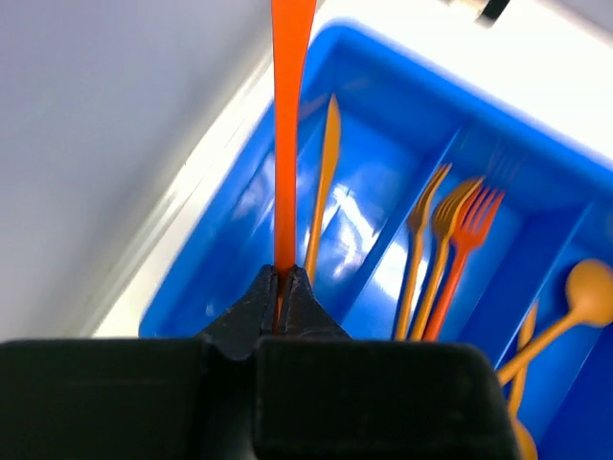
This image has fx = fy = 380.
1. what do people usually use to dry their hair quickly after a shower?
A hair dryer
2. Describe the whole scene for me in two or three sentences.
A dark gripper is holding an upright orange-red utensil above a blue compartment tray. The tray has orange and red plastic cutlery sorted into its sections, including forks, spoons and a knife. It sits on a white surface with a grey area at the left.
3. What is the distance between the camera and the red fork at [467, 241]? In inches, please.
9.7 inches
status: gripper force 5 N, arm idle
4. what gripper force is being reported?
5 N
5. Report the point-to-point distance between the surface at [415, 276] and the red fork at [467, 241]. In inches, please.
1.6 inches
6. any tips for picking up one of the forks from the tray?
Grip it by the handle, gently
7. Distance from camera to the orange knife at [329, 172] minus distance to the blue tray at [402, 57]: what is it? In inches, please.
2.9 inches
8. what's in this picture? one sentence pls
A gripper holds an orange-red utensil over a blue divided tray of orange and red plastic cutlery.
